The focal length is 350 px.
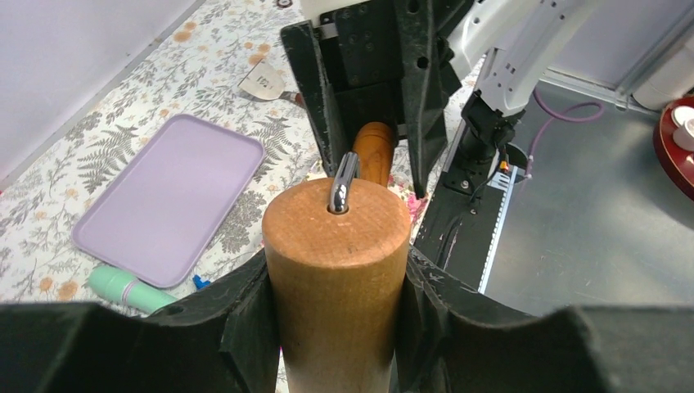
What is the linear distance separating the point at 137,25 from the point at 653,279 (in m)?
1.121

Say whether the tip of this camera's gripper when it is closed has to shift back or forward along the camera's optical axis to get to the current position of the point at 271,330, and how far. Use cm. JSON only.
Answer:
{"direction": "back", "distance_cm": 5.5}

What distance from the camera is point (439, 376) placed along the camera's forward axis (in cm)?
6.4

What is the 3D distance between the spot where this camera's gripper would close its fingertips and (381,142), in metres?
0.115

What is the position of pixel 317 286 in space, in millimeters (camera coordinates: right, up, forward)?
(-7, -20, 83)

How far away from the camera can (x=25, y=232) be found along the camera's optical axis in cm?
58.9

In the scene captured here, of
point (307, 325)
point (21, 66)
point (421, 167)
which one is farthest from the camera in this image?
point (21, 66)

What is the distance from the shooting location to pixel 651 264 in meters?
0.581

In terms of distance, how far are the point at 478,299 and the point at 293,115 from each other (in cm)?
68.1

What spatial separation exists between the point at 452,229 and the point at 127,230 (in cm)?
55.4

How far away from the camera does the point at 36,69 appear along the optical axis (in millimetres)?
630

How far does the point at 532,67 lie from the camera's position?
1.530 ft

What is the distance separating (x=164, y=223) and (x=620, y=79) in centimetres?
96.1

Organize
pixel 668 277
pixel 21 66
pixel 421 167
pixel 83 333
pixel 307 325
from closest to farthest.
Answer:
pixel 83 333, pixel 307 325, pixel 421 167, pixel 668 277, pixel 21 66

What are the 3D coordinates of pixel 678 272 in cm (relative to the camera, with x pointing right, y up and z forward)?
(54.4, -11.9, 57.6)

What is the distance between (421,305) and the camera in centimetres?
7.9

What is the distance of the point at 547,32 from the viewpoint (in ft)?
1.406

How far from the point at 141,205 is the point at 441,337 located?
2.205 feet

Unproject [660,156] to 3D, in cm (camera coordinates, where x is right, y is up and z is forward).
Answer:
(59.5, 8.3, 66.6)

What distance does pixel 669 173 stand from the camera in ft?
2.130

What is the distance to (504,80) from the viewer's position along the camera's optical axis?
0.504 meters

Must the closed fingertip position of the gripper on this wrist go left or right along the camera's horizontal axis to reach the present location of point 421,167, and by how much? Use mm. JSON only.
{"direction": "right", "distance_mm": 42}

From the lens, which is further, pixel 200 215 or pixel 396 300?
pixel 200 215

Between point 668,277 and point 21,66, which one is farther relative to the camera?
point 21,66

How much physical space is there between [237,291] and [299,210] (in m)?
0.025

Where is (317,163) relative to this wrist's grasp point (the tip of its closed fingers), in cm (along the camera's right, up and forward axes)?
(-5.5, 8.7, 50.0)

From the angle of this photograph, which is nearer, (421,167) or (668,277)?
(421,167)
